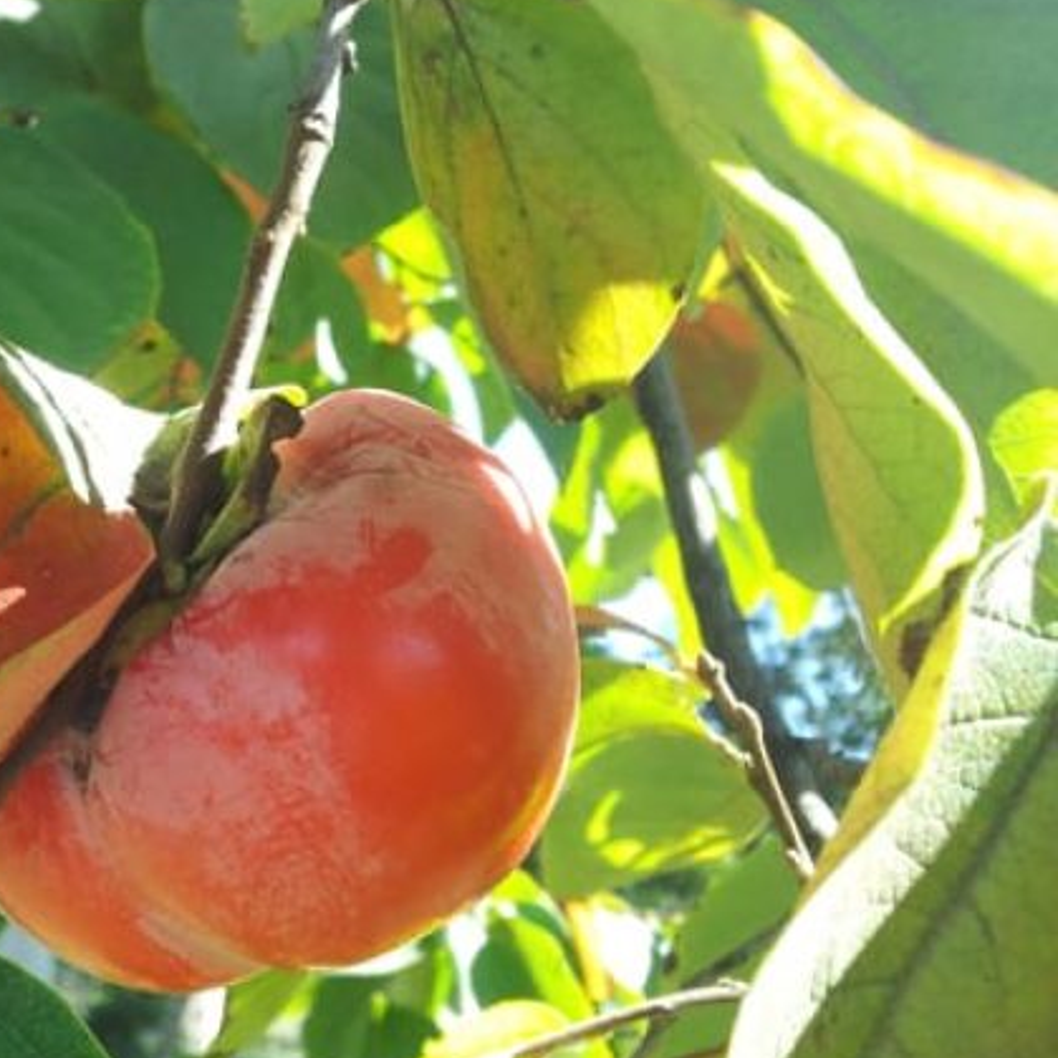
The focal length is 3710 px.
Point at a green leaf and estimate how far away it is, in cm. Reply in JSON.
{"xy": [867, 420], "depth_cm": 37.1}
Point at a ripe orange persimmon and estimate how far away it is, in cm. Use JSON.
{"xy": [311, 725], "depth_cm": 42.2}
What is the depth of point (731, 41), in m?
0.30
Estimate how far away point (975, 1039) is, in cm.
37.8
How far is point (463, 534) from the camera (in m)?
0.44
